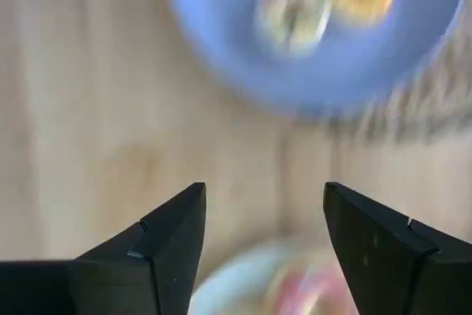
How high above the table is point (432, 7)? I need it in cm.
2.3
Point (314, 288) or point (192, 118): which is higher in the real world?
point (314, 288)
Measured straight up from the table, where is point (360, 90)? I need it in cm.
2.2
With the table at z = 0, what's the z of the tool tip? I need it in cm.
11.5
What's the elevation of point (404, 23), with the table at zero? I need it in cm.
1.5
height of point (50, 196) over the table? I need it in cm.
0.0
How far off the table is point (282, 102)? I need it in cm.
2.7
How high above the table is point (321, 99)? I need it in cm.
2.2
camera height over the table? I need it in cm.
22.1
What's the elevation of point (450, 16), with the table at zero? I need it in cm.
3.1
